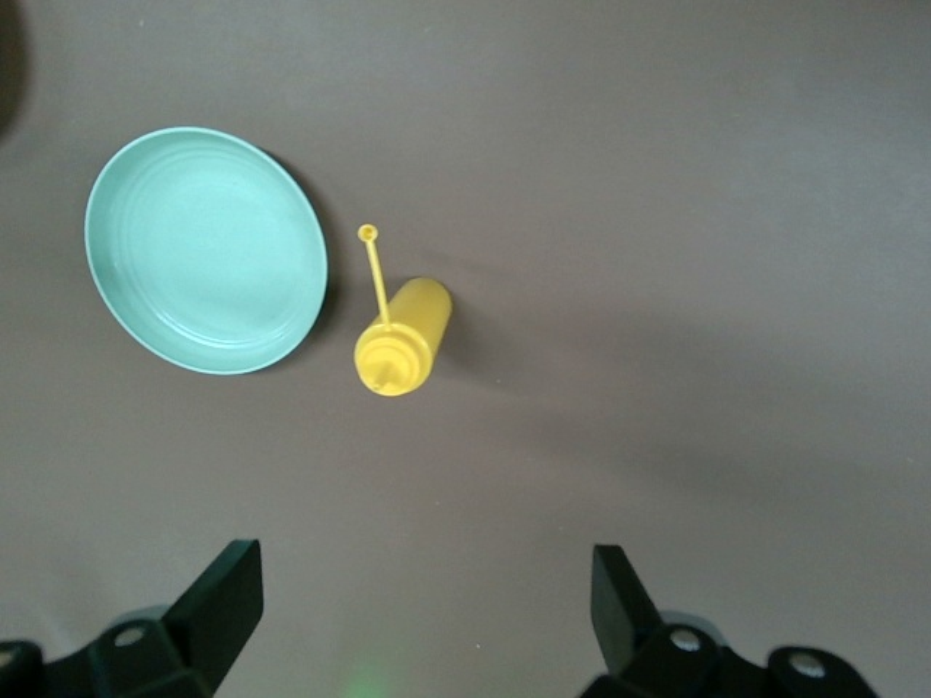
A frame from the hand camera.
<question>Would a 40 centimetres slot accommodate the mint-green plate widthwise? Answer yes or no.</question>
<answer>yes</answer>
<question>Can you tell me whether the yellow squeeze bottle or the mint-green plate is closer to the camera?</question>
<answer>the yellow squeeze bottle</answer>
